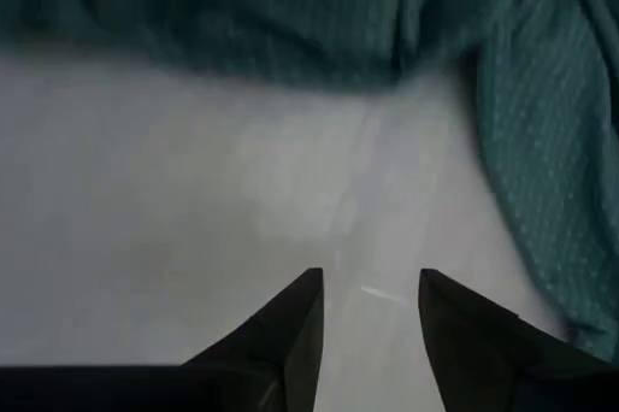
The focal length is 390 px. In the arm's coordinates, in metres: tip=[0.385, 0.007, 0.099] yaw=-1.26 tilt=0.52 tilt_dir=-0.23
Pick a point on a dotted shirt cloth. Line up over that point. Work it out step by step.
Dotted shirt cloth: at (600, 78)
Where the gripper would land: (314, 274)
Gap right in the image ≈ 0.187 m
Gap up in the image ≈ 0.124 m
Image right, in the arm's axes = (cos(yaw), sin(yaw)) = (cos(-1.26), sin(-1.26)) = (0.306, -0.952)
Image up, in the arm's axes = (-sin(yaw), cos(yaw)) = (0.952, 0.306)
Move = gap right · image right + gap up · image up = 0.187 · (0.306, -0.952) + 0.124 · (0.952, 0.306) = (0.175, -0.140) m
Target = tip + move = (0.385, 0.007) + (0.175, -0.140) = (0.560, -0.133) m
Length of the move = √(0.175² + (-0.140)²) = 0.224 m
Lined up already (within 0.02 m)? 0.224 ≥ 0.02, so no
